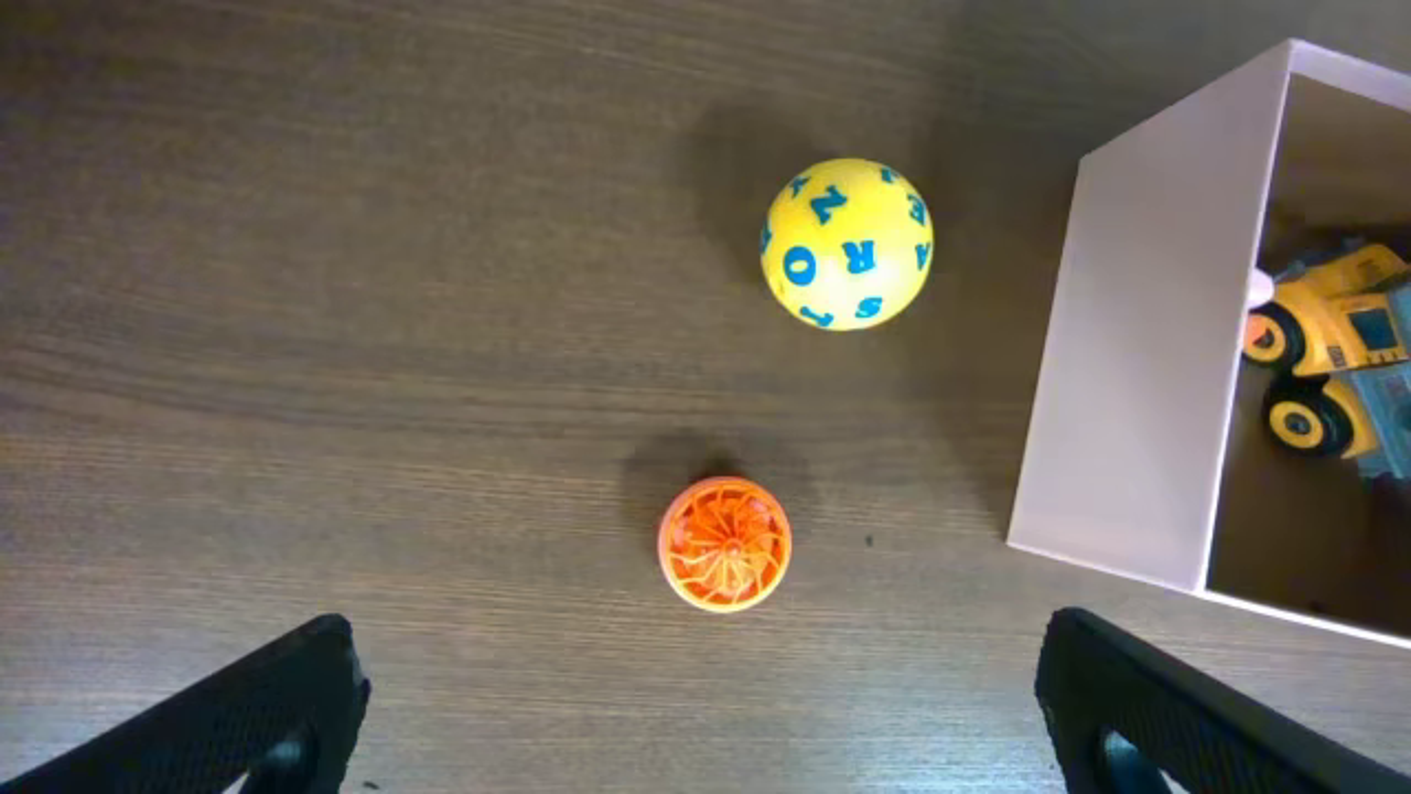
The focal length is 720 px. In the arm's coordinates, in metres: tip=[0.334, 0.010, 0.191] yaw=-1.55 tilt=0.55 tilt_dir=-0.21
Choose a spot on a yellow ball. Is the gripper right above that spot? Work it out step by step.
Yellow ball: pixel (845, 241)
Spot straight below the gripper: (637, 520)
Gap right in the image ~ 0.069 m
Gap up in the image ~ 0.102 m
Image right, in the arm's axes = (cos(yaw), sin(yaw)) = (cos(-1.55), sin(-1.55)) = (0.021, -1.000)
Image up, in the arm's axes = (-sin(yaw), cos(yaw)) = (1.000, 0.021)
Move = gap right * image right + gap up * image up = 0.069 * (0.021, -1.000) + 0.102 * (1.000, 0.021) = (0.103, -0.067) m
Target = tip + move = (0.334, 0.010) + (0.103, -0.067) = (0.437, -0.057) m
Distance to move = sqrt(0.103**2 + (-0.067)**2) = 0.123 m
Lined up (within 0.02 m)? 0.123 >= 0.02, so no
